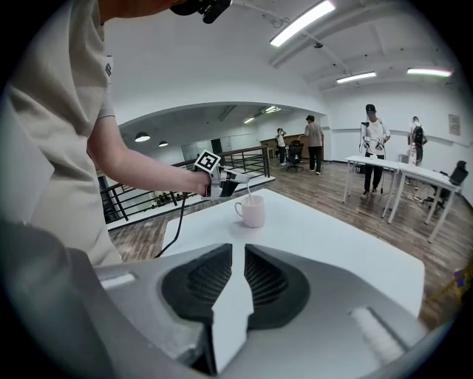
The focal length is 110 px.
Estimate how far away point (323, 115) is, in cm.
356.0
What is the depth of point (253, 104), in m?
2.547
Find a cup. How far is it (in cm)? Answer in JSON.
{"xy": [252, 213], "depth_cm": 36.2}
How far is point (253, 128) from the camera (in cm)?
593.2
